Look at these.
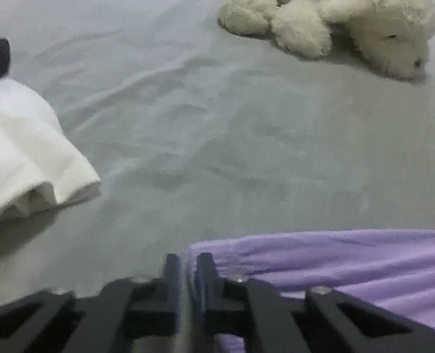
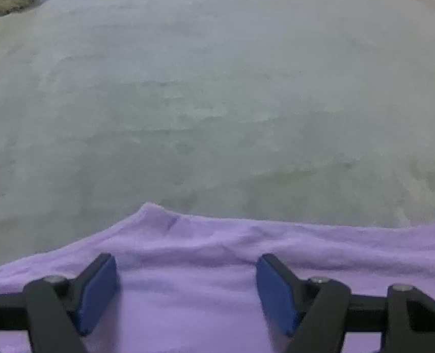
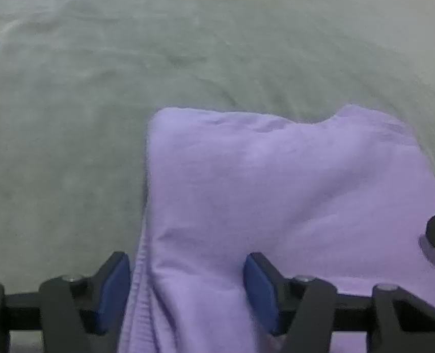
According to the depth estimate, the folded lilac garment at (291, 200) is 7 inches from the camera.
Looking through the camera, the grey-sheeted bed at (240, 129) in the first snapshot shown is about 11 inches away.
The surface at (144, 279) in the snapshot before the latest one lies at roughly 6 inches from the camera.
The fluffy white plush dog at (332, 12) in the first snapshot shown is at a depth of 15 inches.
